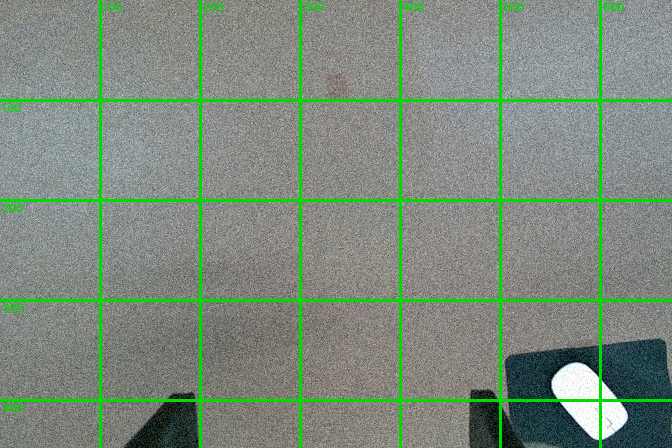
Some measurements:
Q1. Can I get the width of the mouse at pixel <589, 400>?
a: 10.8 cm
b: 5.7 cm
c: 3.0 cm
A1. b: 5.7 cm

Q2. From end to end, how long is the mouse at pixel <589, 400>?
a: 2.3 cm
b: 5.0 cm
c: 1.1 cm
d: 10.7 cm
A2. d: 10.7 cm

